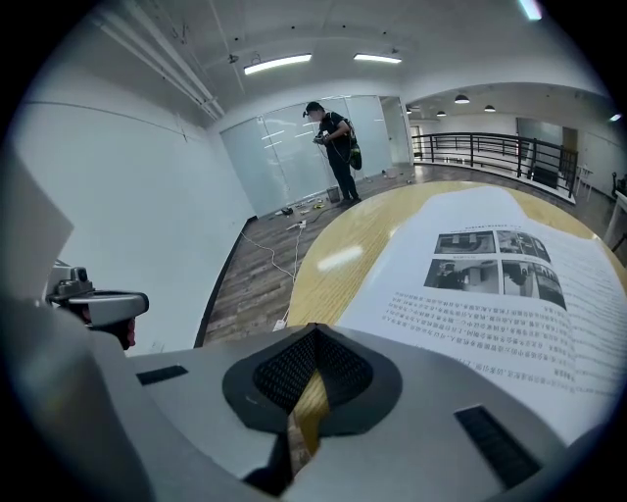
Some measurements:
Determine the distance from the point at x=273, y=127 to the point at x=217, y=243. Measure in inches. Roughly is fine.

116

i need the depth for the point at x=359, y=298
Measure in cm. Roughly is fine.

14

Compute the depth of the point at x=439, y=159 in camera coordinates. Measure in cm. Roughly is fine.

329

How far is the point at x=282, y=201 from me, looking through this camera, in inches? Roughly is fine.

144

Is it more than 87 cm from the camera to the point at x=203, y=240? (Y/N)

Y

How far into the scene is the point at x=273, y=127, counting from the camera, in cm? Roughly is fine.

279

